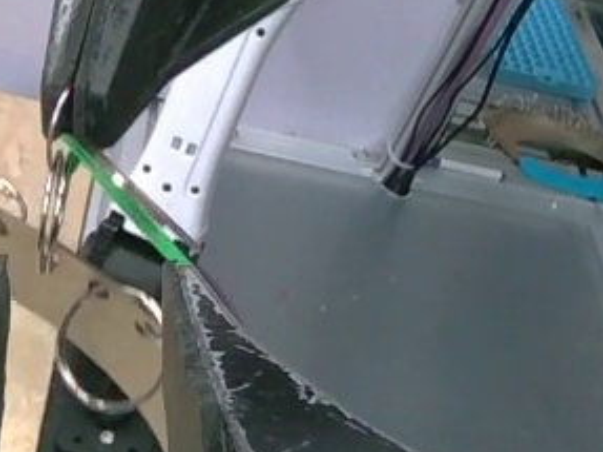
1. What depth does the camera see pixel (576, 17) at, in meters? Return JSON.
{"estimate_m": 1.278}
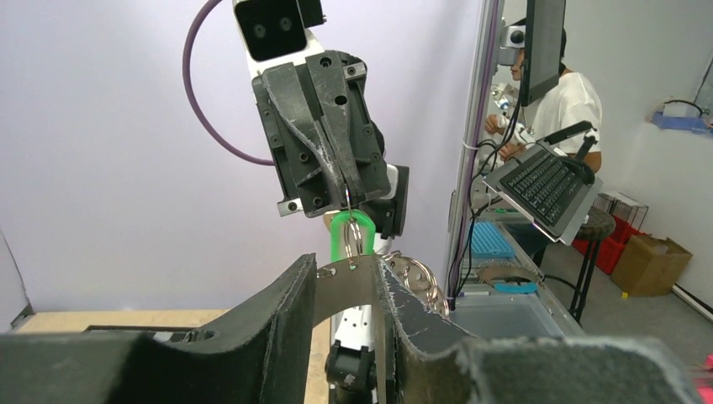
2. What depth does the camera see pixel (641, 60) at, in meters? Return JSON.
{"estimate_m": 2.334}
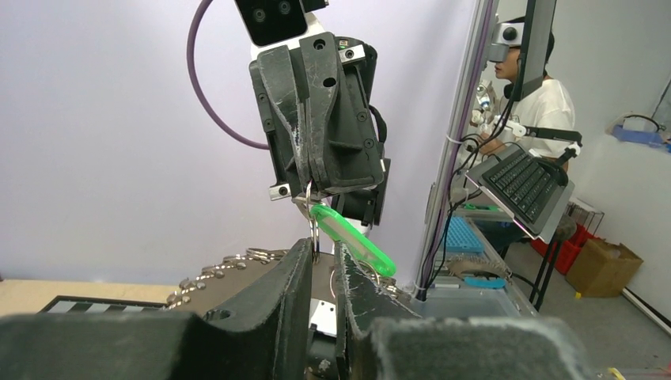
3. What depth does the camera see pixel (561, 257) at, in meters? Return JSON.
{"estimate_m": 2.468}
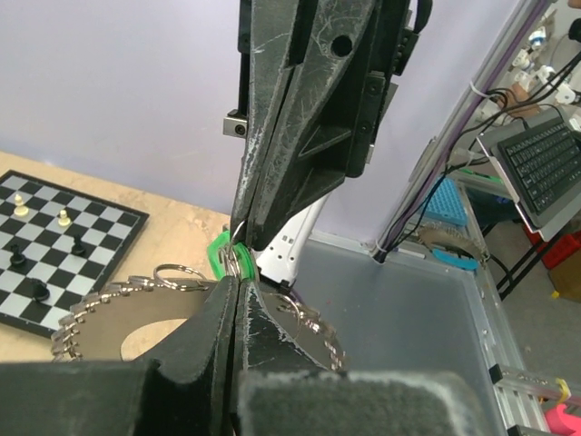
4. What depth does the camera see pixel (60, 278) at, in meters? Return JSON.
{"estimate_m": 0.637}
